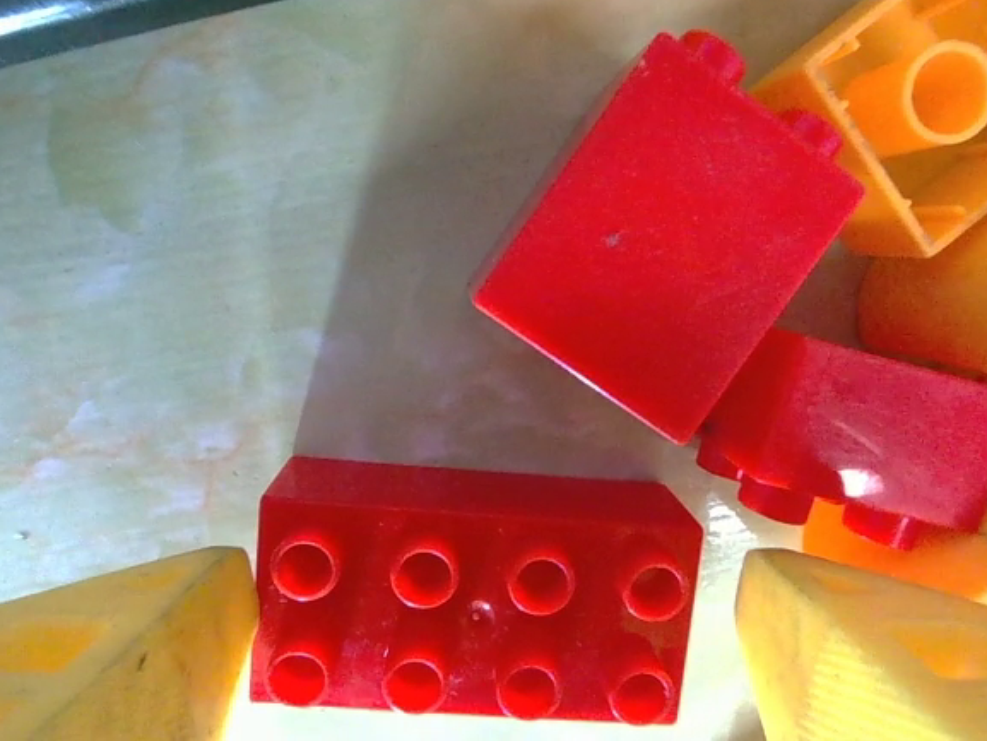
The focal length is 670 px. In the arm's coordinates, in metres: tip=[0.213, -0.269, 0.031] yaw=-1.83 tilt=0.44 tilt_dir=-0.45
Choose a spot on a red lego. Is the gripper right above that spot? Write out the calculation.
Red lego: at (478, 579)
Spot straight below the gripper: (493, 539)
Gap right in the image ≈ -0.003 m
Gap up in the image ≈ -0.005 m
Image right, in the arm's axes = (cos(yaw), sin(yaw)) = (cos(-1.83), sin(-1.83)) = (-0.256, -0.967)
Image up, in the arm's axes = (-sin(yaw), cos(yaw)) = (0.967, -0.256)
Move = gap right × image right + gap up × image up = -0.003 × (-0.256, -0.967) + (-0.005) × (0.967, -0.256) = (-0.004, 0.004) m
New position = tip + move = (0.213, -0.269) + (-0.004, 0.004) = (0.209, -0.265) m
Distance to move = √((-0.004)² + 0.004²) = 0.006 m
Lined up (within 0.02 m)? 0.006 < 0.02, so yes
